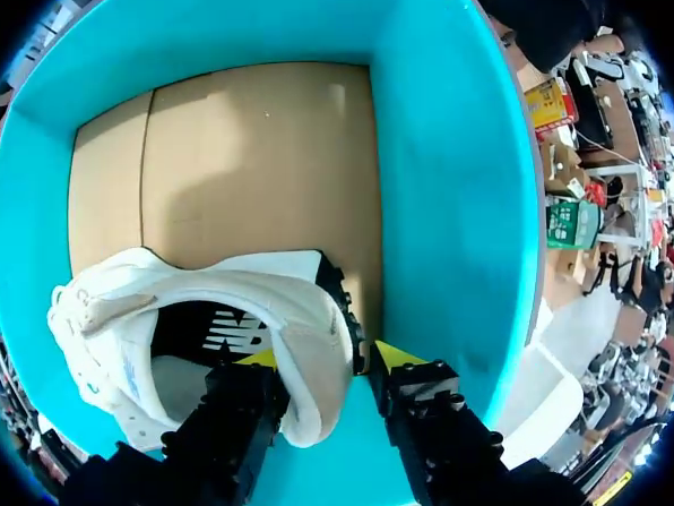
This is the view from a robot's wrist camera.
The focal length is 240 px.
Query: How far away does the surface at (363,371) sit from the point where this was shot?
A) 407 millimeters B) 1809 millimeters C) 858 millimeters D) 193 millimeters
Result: D
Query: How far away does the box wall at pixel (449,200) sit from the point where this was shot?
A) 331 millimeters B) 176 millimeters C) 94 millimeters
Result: C
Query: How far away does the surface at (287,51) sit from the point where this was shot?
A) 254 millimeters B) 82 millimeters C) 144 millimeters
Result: C
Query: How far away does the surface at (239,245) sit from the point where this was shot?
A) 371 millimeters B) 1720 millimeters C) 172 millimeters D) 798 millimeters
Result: C
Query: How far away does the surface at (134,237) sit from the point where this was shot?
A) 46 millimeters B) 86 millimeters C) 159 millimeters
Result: C
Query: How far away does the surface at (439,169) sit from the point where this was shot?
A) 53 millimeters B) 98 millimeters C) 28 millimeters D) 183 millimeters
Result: B
